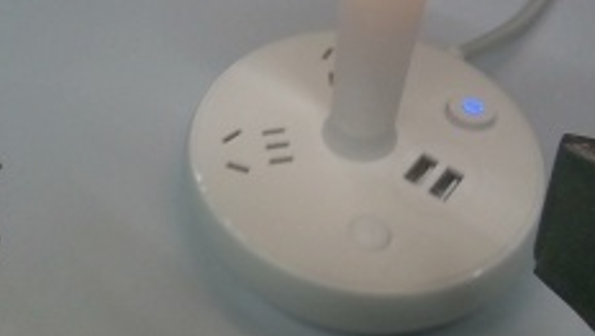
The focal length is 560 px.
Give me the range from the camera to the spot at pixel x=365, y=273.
About 163 millimetres.
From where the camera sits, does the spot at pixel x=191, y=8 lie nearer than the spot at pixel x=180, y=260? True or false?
False.
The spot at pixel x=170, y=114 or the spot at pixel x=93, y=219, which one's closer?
The spot at pixel x=93, y=219.
